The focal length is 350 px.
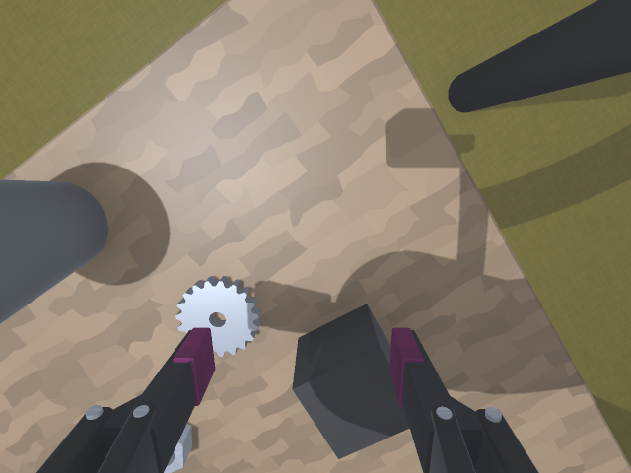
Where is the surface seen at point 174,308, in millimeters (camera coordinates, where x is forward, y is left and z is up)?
(224, 92, -47)

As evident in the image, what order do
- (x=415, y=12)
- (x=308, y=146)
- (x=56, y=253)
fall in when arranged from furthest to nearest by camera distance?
(x=415, y=12) → (x=308, y=146) → (x=56, y=253)

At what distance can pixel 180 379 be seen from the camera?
0.415 feet

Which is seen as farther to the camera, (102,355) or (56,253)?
(102,355)

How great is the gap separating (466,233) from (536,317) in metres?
0.075

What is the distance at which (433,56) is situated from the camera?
31.31 inches

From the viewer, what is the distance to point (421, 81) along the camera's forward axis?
0.808 meters

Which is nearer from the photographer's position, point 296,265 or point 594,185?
point 296,265

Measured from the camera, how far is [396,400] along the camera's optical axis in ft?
0.588

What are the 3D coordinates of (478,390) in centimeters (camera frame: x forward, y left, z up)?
(23.6, -11.1, -10.5)

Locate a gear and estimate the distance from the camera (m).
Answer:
(225, 303), 0.212 m

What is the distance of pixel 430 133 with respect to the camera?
0.195 meters

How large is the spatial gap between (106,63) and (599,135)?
118.5 centimetres

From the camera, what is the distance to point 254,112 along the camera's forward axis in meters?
0.194

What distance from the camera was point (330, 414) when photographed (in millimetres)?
182

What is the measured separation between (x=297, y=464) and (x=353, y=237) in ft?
0.576

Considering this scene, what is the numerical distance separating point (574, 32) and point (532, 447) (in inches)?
17.81

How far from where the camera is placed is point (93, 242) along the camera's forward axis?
0.640ft

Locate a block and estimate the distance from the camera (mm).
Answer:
(348,382), 177 mm
